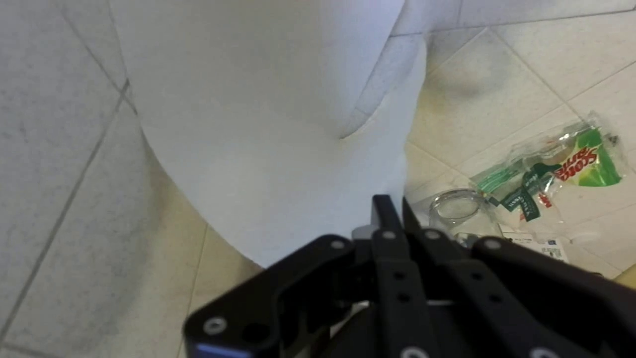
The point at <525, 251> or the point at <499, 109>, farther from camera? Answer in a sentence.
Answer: Between the point at <525, 251> and the point at <499, 109>, the one lying at greater depth is the point at <499, 109>.
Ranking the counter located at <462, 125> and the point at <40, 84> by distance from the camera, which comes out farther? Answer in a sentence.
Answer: Measured from the camera, the farther of the counter located at <462, 125> and the point at <40, 84> is the counter located at <462, 125>.
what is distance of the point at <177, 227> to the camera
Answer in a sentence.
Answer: Seen from the camera, the point at <177, 227> lies at a depth of 217 mm.
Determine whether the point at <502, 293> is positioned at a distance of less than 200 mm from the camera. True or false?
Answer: true
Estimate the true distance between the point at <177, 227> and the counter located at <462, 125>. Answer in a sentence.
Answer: A string stretched from the point at <177, 227> to the counter located at <462, 125> would measure 235 mm.
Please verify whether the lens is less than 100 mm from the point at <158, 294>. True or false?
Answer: false
